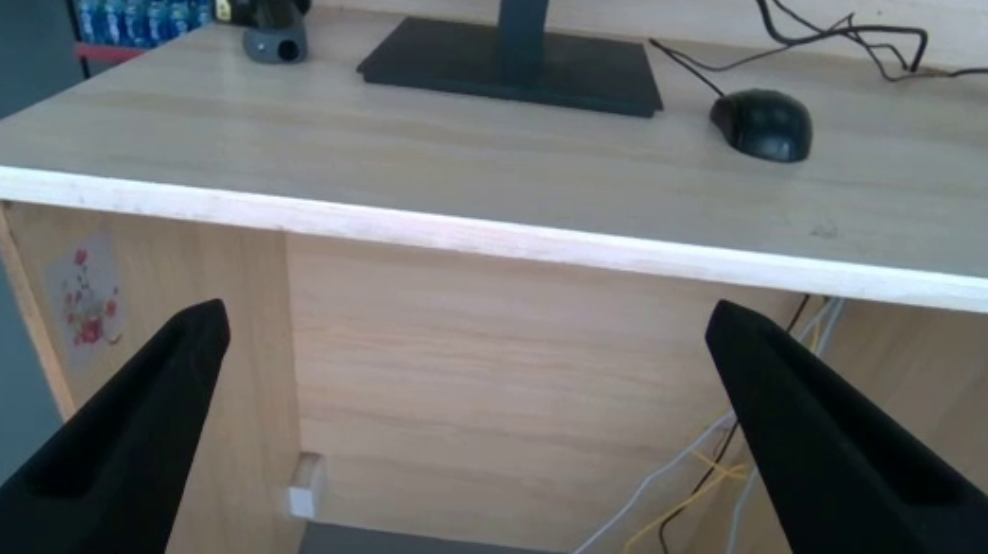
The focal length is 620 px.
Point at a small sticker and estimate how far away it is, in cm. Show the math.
Pixel: (80, 278)
Opposite edges: (56, 310), (118, 291)
Size in pixels = √((118 - 56)² + (310 - 291)²) = 65 px
Physical size ≈ 4.9 cm
Depth = focal length · physical size / size in pixels = 620 · 4.9 / 65 = 46.7 cm
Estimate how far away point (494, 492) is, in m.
1.07
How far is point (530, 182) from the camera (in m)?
0.33
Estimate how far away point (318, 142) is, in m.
0.36
